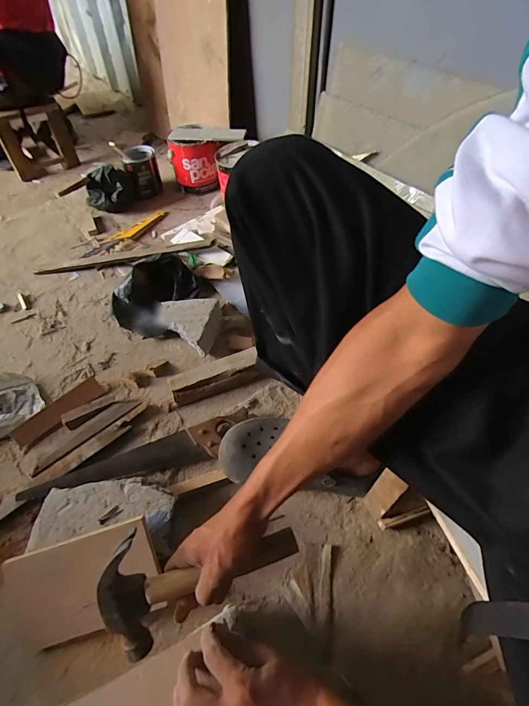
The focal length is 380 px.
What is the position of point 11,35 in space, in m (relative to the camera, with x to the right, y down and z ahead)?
(-0.695, -0.870, 1.035)

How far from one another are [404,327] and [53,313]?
2.885 ft

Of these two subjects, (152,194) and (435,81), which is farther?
(152,194)

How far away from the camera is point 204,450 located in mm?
676

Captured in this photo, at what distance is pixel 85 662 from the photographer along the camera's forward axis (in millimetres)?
515

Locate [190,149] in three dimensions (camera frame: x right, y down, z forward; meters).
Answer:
(-0.217, -0.595, 1.106)

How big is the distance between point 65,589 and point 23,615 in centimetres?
6.4

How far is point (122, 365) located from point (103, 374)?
4.4cm

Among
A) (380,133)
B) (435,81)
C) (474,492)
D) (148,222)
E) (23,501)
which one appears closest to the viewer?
(474,492)

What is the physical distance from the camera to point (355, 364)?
326 mm

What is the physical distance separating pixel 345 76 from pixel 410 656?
1154mm

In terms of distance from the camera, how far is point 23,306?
923mm

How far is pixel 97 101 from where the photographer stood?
162.8 cm

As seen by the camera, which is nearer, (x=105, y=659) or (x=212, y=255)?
(x=105, y=659)

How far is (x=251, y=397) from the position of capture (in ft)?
2.483

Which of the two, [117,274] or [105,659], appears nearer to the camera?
[105,659]

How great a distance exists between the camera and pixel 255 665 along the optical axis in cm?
34.9

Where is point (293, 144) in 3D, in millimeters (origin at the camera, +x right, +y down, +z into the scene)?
(27, -192, 348)

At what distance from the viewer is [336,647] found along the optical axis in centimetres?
50.9

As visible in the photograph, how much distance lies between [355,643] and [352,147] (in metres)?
0.973

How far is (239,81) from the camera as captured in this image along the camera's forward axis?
1.200 m

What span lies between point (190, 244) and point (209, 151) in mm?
364

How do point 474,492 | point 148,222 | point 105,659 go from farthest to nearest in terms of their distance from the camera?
point 148,222
point 105,659
point 474,492
